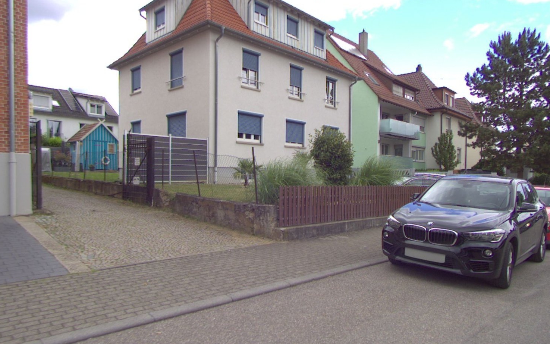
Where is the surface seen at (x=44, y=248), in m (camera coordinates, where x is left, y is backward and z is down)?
(3.75, -5.78, 1.19)

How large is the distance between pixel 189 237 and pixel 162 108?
39.7 ft

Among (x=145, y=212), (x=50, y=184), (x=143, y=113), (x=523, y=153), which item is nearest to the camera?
(x=145, y=212)

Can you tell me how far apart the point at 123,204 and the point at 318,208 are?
21.3 feet

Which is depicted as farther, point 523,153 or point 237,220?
point 523,153

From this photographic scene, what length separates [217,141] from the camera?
1609 centimetres

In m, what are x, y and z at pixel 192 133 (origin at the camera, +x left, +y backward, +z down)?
(3.75, -16.55, -1.67)

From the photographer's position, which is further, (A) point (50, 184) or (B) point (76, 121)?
(B) point (76, 121)

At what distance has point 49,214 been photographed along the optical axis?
899cm

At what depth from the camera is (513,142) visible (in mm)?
27485

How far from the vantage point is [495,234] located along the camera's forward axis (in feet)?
17.9

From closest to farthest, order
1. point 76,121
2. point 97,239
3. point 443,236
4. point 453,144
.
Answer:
point 443,236, point 97,239, point 453,144, point 76,121

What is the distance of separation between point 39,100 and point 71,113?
11.4 feet

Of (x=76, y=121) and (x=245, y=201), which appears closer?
(x=245, y=201)

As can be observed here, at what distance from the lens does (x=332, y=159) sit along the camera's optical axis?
438 inches

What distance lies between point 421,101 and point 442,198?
31.9 meters

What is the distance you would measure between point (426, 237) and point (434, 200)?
4.06 feet

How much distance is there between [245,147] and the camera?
56.7 feet

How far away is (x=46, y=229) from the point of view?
722 cm

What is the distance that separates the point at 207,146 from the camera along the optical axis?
616 inches

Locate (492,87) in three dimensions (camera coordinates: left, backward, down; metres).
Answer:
(-16.06, -28.50, -6.03)

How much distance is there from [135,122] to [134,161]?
9.40 metres

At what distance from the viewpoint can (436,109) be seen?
37.1 meters
